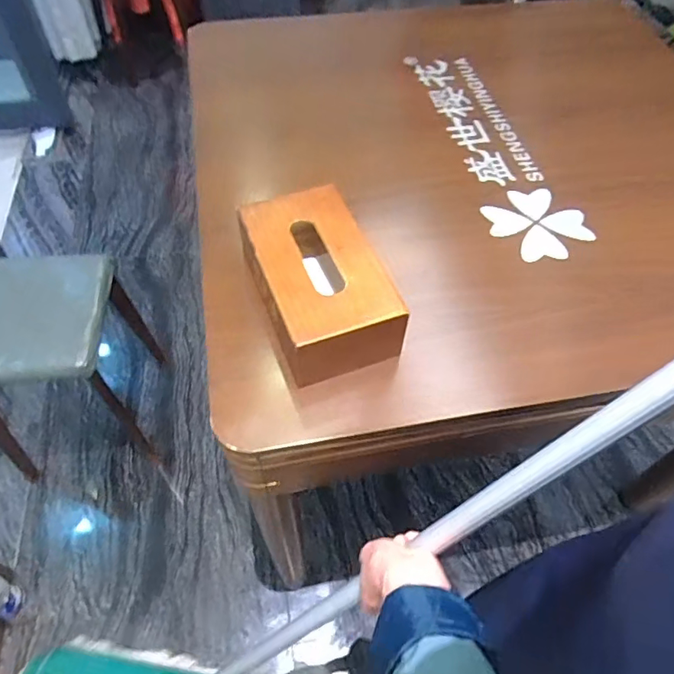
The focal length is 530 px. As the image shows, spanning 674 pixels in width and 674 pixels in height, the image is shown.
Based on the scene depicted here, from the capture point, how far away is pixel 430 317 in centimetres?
63.8

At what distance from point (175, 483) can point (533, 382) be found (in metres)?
0.976

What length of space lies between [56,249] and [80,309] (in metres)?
0.702

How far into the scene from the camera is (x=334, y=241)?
59.8 cm

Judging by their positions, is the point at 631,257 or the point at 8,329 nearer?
the point at 631,257

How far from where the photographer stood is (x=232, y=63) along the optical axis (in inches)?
43.36

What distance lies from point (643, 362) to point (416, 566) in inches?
14.03

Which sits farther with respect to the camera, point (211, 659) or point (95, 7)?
point (95, 7)

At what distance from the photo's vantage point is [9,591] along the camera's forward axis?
3.351ft

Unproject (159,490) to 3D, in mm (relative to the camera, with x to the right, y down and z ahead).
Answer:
(-433, 374, 1281)

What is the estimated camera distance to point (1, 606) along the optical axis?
3.293ft

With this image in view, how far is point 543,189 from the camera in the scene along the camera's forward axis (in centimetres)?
78.0

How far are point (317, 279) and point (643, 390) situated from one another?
1.314 feet

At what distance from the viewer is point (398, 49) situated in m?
1.050

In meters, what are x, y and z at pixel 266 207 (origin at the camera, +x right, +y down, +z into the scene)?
(-0.083, -0.152, 0.615)

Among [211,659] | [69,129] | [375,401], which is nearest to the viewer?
[375,401]

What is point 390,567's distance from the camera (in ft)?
1.561

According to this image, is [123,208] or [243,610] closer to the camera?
[243,610]

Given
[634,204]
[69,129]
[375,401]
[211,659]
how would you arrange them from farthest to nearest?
1. [69,129]
2. [211,659]
3. [634,204]
4. [375,401]

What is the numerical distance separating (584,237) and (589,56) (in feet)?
1.556

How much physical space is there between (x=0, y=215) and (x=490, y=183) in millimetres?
1962

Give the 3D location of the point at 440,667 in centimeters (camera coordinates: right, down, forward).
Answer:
(7.2, 22.9, 36.4)

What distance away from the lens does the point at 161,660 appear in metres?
1.056
